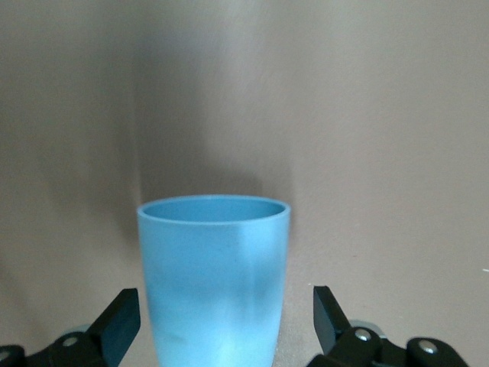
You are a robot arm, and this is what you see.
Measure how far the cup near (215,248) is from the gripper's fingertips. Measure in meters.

0.040 meters.

